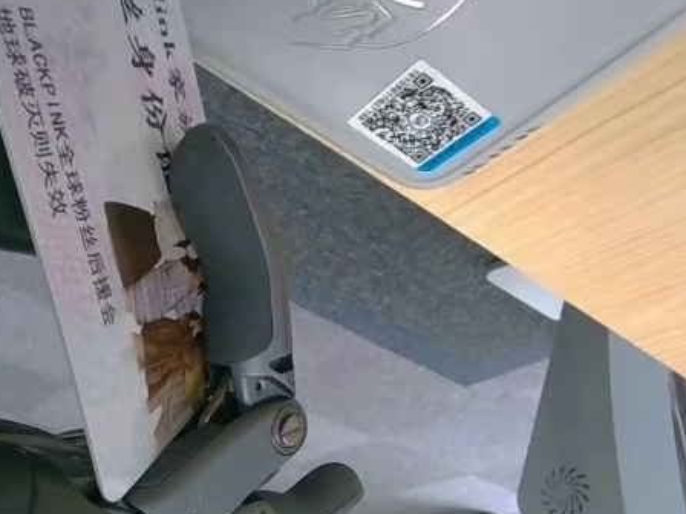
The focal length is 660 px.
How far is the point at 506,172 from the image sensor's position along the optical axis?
206 mm

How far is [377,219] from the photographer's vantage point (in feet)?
4.712

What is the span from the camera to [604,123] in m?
0.190

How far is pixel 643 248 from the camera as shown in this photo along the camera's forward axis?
0.763 ft

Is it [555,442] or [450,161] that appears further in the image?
[555,442]

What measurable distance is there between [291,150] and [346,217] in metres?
0.224

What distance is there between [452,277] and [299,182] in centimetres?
47.1

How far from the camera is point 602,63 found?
13.7 cm

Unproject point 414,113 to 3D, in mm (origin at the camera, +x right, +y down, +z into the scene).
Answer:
(14, -30, 147)

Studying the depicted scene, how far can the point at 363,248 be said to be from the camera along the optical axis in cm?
151.8

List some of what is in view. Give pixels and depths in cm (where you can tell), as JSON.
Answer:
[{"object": "card reader", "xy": [455, 26], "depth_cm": 13.0}, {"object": "ID card", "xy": [86, 162]}]

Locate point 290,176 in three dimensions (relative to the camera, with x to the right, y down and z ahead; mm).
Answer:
(-110, -159, 1333)

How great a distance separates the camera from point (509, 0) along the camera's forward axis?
12.6 centimetres

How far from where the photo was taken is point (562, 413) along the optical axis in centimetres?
125.2

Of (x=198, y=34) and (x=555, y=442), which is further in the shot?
(x=555, y=442)

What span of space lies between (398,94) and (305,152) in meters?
1.152
